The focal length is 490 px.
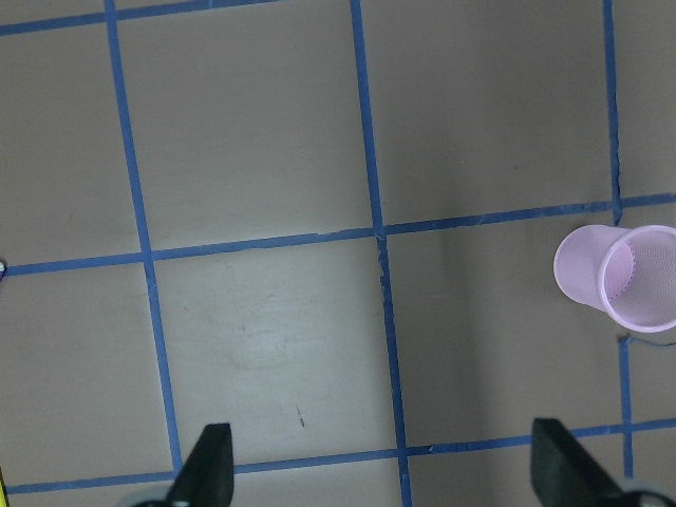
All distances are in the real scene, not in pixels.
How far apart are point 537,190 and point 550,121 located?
69 mm

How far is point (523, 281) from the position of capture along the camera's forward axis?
50.5 centimetres

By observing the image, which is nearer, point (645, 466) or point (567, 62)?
point (567, 62)

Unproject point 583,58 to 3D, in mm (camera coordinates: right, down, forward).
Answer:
(239, -194, 482)

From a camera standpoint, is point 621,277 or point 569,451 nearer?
point 569,451

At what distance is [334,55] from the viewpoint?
0.482 meters

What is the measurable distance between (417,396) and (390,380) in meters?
0.034

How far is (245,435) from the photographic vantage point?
0.524m

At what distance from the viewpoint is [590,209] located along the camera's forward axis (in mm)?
497

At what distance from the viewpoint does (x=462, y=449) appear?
0.524m

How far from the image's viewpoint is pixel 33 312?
51.0cm

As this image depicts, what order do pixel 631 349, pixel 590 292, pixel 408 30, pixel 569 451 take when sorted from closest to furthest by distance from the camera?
pixel 569 451, pixel 590 292, pixel 408 30, pixel 631 349

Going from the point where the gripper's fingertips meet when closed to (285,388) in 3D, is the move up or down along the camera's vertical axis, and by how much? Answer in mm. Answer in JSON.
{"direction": "down", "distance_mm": 83}

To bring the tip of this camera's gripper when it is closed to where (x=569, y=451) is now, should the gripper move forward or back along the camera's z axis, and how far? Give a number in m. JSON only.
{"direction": "back", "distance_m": 0.037}

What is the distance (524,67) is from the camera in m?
0.483

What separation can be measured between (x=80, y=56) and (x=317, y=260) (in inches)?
12.17

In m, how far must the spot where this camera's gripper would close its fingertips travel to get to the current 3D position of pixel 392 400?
0.374

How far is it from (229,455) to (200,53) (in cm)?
44.0

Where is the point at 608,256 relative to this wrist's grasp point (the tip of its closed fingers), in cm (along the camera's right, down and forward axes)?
(21.3, -5.7, 25.1)

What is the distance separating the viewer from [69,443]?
0.526 meters

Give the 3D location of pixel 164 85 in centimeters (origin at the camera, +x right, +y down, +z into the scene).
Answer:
(-17.5, -16.9, 48.6)

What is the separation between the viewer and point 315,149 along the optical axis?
1.614 ft

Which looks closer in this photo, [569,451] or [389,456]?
[569,451]

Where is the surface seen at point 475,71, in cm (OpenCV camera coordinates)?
(13.3, -18.2, 48.4)

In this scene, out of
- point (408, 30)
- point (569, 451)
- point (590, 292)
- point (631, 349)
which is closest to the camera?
point (569, 451)

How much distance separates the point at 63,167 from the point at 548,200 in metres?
0.492

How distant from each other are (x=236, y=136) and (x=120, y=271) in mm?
183
